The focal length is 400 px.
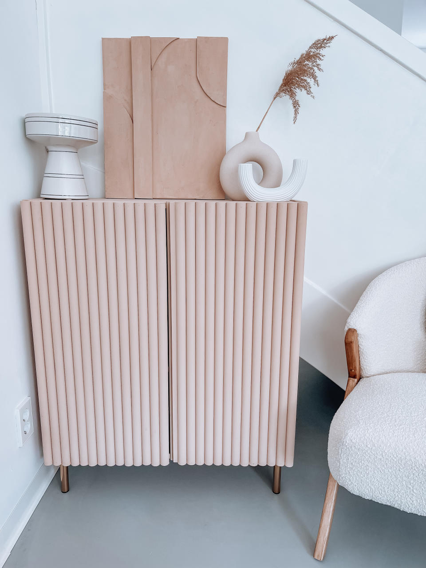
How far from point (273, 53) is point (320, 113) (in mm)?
243

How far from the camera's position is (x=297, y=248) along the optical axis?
1.14 metres

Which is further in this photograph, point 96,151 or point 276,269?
point 96,151

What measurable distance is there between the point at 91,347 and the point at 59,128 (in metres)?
0.63

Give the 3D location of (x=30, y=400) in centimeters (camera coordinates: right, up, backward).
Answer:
(-57, -36, -124)

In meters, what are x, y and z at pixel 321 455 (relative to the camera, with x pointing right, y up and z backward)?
(0.42, -0.66, -1.54)

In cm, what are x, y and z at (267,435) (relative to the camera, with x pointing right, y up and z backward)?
(17, -48, -126)

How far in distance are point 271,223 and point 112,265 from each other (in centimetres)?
47

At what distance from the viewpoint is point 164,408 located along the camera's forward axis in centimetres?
125

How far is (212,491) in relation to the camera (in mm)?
1357

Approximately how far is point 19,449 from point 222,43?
1393 mm

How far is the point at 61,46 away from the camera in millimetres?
1282

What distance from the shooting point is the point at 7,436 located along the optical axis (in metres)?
1.12

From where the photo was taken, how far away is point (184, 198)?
1.36 m

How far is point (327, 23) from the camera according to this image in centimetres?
126

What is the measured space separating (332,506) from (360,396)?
0.31 m

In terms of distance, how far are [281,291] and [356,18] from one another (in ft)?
2.91

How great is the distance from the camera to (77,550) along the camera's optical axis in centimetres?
112

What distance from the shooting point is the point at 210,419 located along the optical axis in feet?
4.10
